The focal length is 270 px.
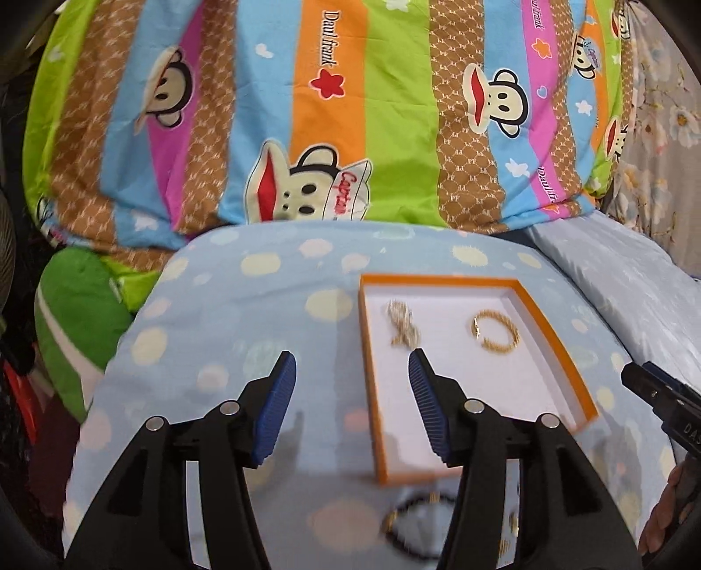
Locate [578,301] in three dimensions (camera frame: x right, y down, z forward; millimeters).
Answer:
(372, 27, 323)

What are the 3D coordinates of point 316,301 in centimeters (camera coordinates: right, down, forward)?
(-3.6, 1.8, 28.5)

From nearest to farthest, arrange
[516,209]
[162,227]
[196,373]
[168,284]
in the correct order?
[196,373]
[168,284]
[162,227]
[516,209]

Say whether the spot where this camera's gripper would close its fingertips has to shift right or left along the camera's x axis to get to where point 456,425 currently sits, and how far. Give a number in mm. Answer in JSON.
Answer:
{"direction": "right", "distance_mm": 32}

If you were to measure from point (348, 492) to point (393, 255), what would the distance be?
29.5 cm

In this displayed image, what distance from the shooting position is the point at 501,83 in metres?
0.429

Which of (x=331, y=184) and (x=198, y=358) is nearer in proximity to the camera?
(x=198, y=358)

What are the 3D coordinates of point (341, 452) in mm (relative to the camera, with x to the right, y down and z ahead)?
(-6, 119, 165)

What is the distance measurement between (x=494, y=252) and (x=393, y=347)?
0.944 ft

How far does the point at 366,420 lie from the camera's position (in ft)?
0.613

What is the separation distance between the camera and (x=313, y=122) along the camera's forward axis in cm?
39.0

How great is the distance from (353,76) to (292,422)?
1.768 feet

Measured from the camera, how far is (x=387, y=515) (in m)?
0.128

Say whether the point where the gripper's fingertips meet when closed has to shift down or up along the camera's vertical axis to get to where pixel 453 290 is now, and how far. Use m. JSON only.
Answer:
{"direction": "up", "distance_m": 0.029}

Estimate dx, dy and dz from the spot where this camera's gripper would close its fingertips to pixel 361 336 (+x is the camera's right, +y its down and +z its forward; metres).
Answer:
(0.011, 0.014, 0.122)

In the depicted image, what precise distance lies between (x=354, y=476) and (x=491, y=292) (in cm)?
26.2

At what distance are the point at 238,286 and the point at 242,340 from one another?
0.081 m

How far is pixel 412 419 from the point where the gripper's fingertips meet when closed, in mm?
103

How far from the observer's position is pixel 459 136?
1.517 ft

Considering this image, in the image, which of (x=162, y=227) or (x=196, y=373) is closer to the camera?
(x=196, y=373)

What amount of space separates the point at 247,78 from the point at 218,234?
0.279m

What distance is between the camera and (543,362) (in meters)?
0.230

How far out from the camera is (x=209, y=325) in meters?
0.244

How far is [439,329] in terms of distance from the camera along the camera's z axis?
0.872ft

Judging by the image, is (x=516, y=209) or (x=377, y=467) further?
(x=516, y=209)

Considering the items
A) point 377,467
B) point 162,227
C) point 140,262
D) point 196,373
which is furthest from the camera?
point 162,227

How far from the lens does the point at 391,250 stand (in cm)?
38.0
